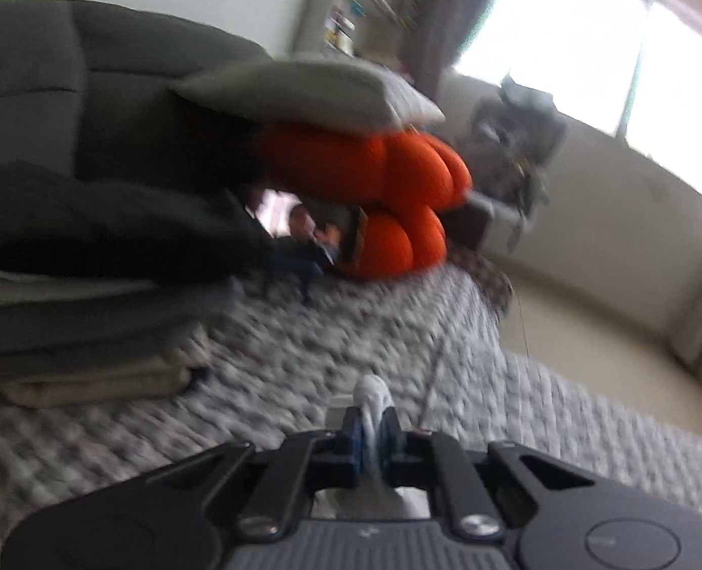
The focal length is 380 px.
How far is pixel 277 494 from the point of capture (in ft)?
0.22

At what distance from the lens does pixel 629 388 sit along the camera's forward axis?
130.6 centimetres

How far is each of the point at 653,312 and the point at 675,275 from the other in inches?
11.84

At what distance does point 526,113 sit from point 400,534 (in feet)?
6.41

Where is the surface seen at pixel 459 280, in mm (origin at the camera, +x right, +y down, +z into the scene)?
(209, -10, 710)

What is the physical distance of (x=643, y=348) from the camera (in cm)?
175.6

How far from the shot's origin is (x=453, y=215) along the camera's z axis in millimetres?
776

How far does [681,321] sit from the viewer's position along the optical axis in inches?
71.88

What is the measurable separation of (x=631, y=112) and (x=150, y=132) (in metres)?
2.44

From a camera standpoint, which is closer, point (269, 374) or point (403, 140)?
point (269, 374)

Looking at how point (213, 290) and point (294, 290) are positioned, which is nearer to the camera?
point (213, 290)

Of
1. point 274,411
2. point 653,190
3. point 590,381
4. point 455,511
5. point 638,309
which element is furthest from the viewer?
point 638,309

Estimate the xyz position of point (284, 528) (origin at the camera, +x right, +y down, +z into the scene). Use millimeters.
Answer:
(-13, 43, 57)

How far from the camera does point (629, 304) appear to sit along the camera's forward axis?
1970mm

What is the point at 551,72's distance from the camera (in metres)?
1.77

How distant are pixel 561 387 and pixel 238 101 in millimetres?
613

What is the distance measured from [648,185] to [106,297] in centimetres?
255.3

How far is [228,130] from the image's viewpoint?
2.032ft

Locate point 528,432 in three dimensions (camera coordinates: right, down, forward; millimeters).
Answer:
(170, 139, 315)

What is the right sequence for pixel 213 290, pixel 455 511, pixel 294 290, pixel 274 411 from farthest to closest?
pixel 294 290 > pixel 274 411 > pixel 213 290 > pixel 455 511

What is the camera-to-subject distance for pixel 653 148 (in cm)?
165.5

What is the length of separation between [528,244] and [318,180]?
1950 millimetres
